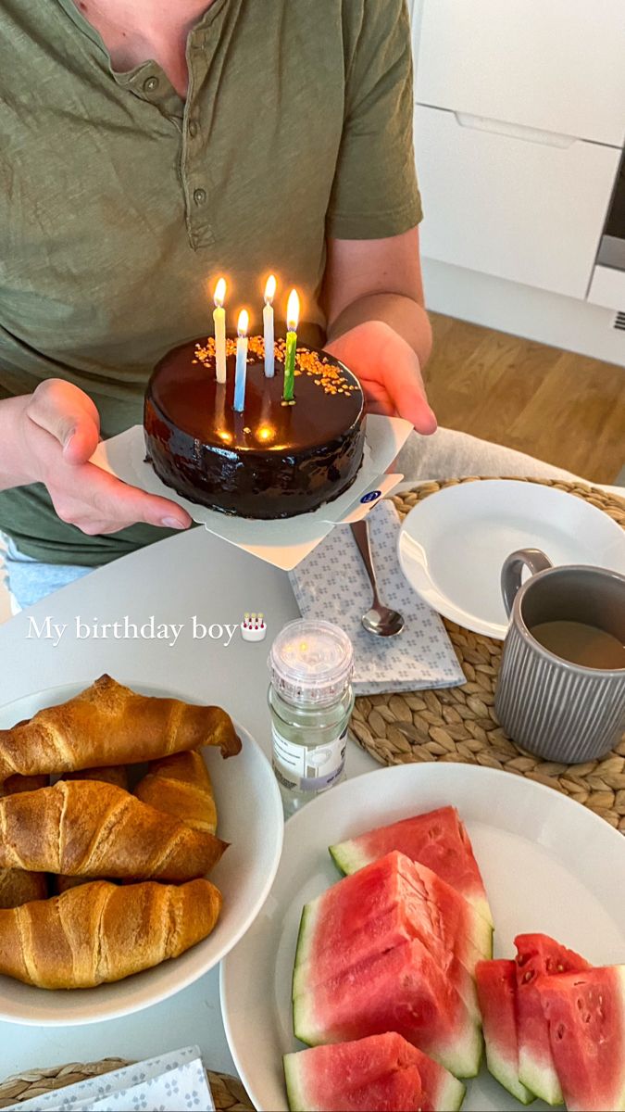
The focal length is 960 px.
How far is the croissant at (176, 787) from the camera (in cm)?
71.7
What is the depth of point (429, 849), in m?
0.746
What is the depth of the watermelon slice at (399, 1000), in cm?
63.8
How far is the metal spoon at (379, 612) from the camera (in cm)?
95.1
